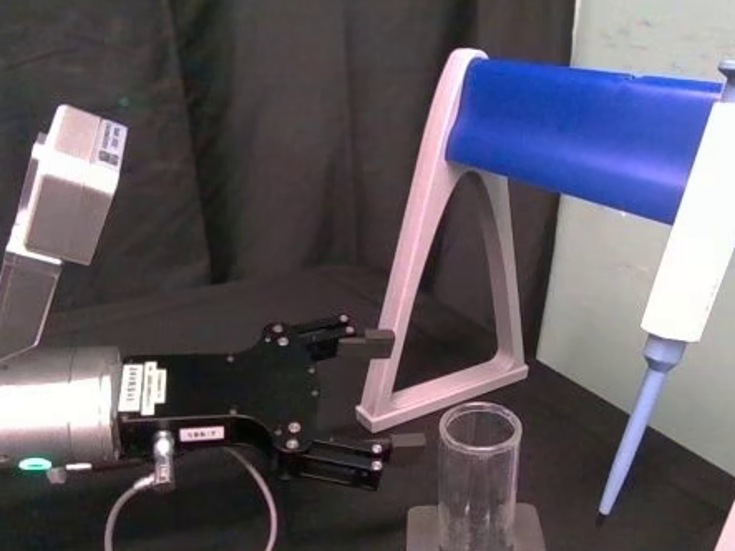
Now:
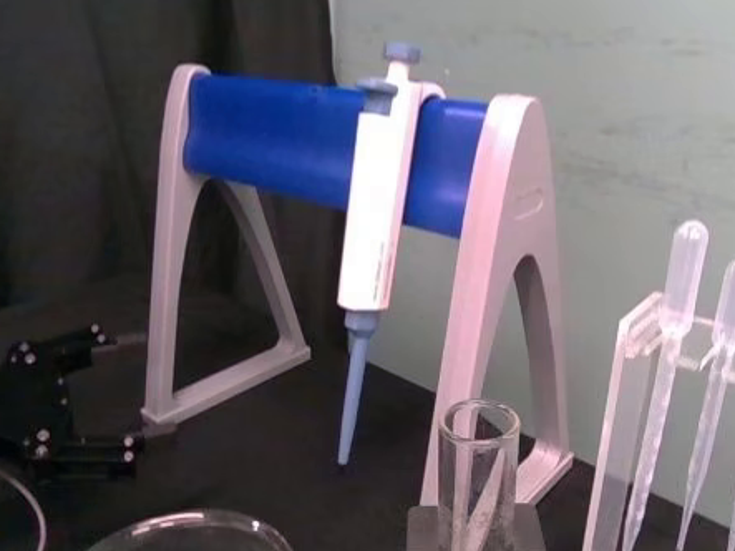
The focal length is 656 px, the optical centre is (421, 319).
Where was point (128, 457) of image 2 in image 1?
[376, 466]
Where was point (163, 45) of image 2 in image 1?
[407, 37]
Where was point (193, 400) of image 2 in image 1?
[409, 405]
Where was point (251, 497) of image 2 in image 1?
hidden
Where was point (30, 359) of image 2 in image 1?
[283, 342]
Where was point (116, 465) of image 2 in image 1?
[362, 472]
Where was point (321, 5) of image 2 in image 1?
[566, 6]
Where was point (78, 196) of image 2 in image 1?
[305, 183]
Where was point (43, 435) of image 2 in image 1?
[295, 427]
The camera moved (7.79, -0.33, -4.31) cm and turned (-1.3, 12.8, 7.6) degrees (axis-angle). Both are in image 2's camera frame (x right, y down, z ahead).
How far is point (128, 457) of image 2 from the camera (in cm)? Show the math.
In image 1: (376, 466)
Lens distortion: small
Corrected for the turn = (376, 466) rotated by (1.3, -12.8, -7.6) degrees = (245, 470)
Shift in x = 245 - 128 = 117 px
Pixels from centre = 245 - 421 = -176 px
Depth = (focal length * move right - pixels from centre * move ahead) / shift = (656 * 7.79 - (-176) * (-4.31)) / 117 = (5110.24 - 758.56) / 117 = 4351.68 / 117 = 37.2 cm
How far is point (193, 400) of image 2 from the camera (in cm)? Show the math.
In image 1: (409, 405)
Lens distortion: small
Corrected for the turn = (409, 405) rotated by (1.3, -12.8, -7.6) degrees = (271, 403)
Shift in x = 271 - 193 = 78 px
Pixels from centre = 271 - 421 = -150 px
Depth = (focal length * move right - pixels from centre * move ahead) / shift = (656 * 7.79 - (-150) * (-4.31)) / 78 = (5110.24 - 646.5) / 78 = 4463.74 / 78 = 57.2 cm
